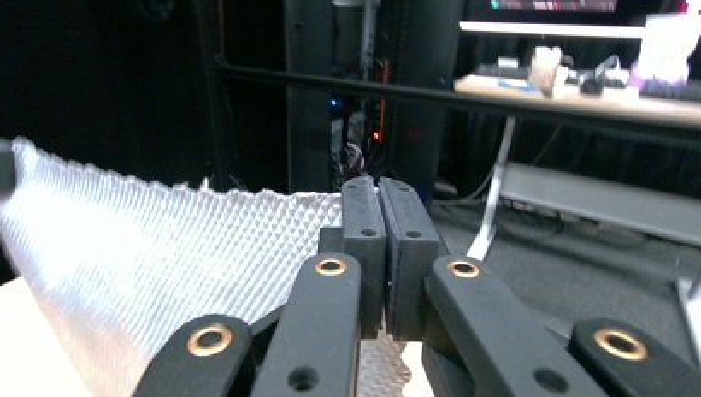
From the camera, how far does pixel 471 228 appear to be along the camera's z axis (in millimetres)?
1744

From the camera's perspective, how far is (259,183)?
1.619 m

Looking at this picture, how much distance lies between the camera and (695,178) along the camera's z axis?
143.0 cm

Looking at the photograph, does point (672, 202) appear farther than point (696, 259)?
No

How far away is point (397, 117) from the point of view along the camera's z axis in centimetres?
189.5

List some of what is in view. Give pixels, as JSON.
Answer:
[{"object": "cloth", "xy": [146, 266]}]

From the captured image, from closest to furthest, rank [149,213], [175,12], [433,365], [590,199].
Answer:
[433,365]
[149,213]
[175,12]
[590,199]

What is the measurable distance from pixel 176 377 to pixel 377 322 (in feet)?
0.153

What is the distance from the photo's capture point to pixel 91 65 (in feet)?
3.427

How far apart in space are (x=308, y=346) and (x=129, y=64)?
1.355 meters

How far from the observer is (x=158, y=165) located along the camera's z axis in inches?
51.79

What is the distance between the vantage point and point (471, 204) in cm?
190.0

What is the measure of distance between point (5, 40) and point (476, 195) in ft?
5.907

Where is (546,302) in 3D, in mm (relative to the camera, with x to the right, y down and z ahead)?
(691, 365, 1314)

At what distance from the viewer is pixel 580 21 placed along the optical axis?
1183 mm

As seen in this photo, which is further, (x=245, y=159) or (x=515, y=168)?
(x=245, y=159)

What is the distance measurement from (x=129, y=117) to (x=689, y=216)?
1.874m

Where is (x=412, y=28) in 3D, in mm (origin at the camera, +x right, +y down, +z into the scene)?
(268, -730, 1589)
